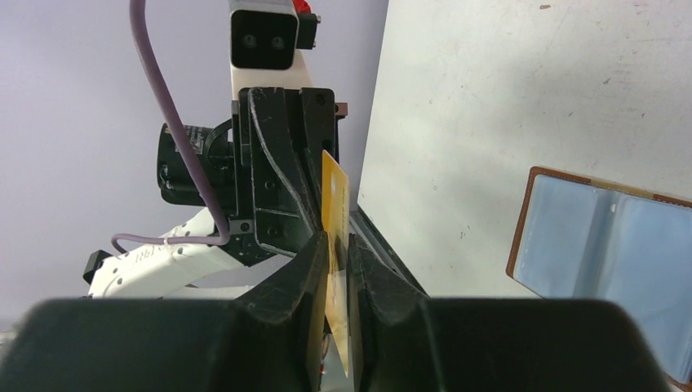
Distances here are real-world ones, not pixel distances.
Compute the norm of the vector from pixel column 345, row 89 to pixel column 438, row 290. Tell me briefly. Just about 18.0 in.
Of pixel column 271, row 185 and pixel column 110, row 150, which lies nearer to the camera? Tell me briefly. It's pixel column 271, row 185.
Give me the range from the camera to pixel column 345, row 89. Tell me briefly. 28.9 in.
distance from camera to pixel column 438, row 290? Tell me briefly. 18.0 in, roughly.
